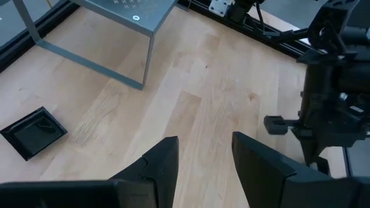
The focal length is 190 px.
How far ahead of the fingertips, along the gripper's axis, is the square plate near column 34, row 132? Use inches. Reply in plain English. The axial distance from the jaws to the square plate near column 34, row 132 is 6.2 in.
Side of the square plate near column 34, row 132 with respect to the end effector: left or right? Reply in plain English. For alignment with the square plate near column 34, row 132, the direction of travel is left.
